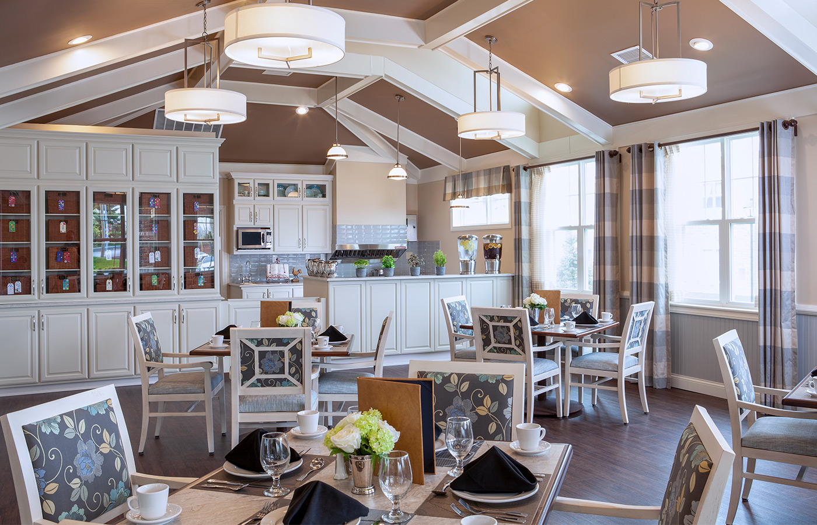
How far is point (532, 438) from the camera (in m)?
1.89
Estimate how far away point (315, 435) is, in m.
2.07
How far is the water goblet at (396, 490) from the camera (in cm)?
135.1
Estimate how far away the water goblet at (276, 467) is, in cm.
155.3
